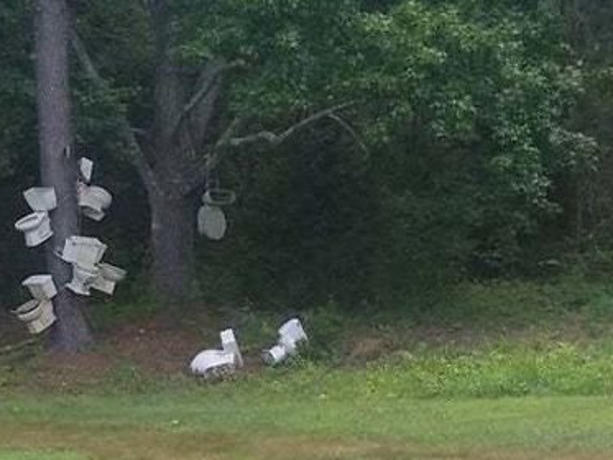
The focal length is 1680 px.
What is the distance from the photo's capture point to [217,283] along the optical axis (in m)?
30.6

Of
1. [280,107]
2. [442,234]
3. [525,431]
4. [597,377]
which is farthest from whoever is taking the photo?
[442,234]

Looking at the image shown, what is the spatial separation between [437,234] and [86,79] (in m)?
7.16

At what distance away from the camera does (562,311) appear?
89.9 feet

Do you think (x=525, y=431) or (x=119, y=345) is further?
(x=119, y=345)

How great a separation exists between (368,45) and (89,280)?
5516mm

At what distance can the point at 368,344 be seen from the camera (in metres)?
24.1

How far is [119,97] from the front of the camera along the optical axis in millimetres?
26112

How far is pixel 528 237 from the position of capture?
3384 cm

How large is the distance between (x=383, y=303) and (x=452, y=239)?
206cm

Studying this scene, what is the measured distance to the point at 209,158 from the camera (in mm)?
27040

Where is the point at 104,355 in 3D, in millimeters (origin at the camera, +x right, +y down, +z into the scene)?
(-2965, 1844, 24580)

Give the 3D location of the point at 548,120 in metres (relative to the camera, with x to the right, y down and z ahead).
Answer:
(3.65, -1.65, 25.37)

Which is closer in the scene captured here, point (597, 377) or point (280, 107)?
point (597, 377)

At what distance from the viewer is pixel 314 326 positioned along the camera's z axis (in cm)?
2521

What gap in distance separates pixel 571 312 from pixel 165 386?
25.1 feet

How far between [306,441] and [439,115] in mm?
7642

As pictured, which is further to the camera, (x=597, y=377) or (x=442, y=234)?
(x=442, y=234)

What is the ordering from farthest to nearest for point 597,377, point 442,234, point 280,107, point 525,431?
point 442,234, point 280,107, point 597,377, point 525,431

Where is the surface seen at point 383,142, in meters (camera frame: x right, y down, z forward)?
(1.23, -1.40, 26.81)

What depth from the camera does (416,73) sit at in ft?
75.2

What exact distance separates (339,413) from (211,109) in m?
10.1

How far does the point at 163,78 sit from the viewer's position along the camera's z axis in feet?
89.1
